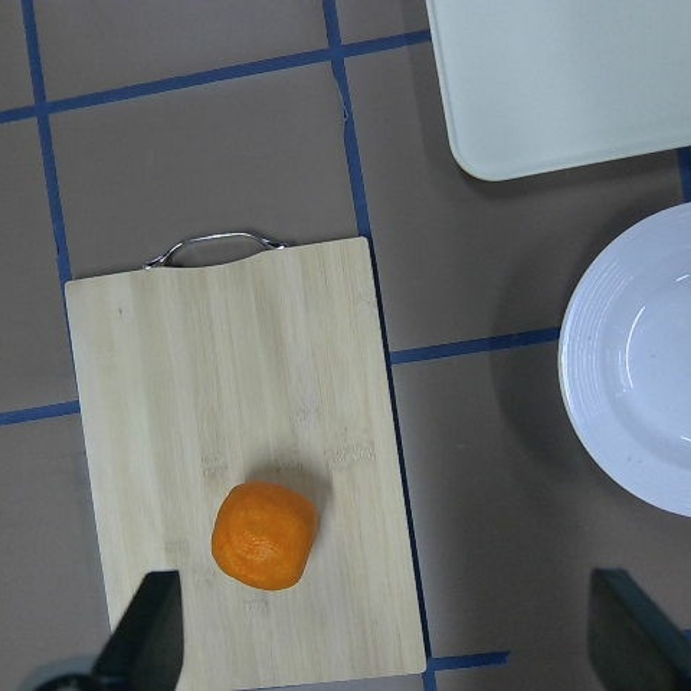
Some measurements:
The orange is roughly 7.1 cm across.
